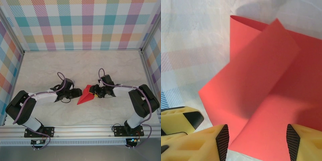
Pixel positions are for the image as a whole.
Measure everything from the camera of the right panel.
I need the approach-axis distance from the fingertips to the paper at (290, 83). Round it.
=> 0.01 m along the approach axis.
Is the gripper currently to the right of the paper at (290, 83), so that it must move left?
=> No
